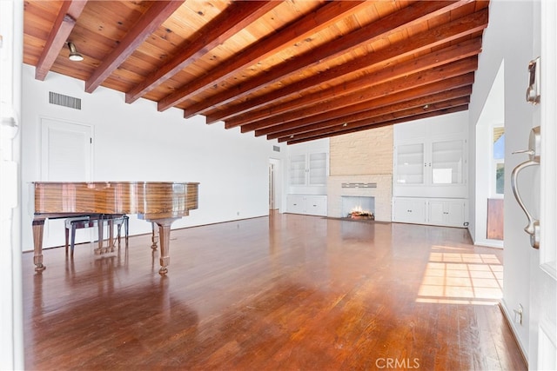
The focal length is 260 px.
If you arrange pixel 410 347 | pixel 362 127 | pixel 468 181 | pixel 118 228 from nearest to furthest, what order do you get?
pixel 410 347
pixel 118 228
pixel 468 181
pixel 362 127

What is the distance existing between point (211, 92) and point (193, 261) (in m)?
3.43

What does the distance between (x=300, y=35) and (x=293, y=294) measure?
2.84 meters

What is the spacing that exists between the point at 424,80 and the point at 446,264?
306cm

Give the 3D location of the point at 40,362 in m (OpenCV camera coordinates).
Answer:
(-1.42, 1.06, 1.53)

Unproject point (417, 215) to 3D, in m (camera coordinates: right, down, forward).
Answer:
(3.74, 0.80, 6.87)

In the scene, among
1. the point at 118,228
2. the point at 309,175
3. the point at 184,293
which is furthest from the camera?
the point at 309,175

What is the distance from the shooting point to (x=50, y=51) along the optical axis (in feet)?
10.6

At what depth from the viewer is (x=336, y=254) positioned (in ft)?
12.6

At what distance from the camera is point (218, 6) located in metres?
2.76

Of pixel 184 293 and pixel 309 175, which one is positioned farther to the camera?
pixel 309 175

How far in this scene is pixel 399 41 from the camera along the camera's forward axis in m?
3.44

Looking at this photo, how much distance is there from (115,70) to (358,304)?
15.8ft

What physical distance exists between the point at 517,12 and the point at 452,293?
2.38m

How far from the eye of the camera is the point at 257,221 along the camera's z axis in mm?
7270

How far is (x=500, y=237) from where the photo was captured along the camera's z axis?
4.23 metres

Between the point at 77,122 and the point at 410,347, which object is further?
the point at 77,122

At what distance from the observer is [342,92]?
487 cm

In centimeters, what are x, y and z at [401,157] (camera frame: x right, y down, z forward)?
(348, -79, 721)

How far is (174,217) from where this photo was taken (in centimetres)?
288

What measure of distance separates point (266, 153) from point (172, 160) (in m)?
3.71

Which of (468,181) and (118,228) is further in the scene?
(468,181)

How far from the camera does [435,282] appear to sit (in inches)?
109
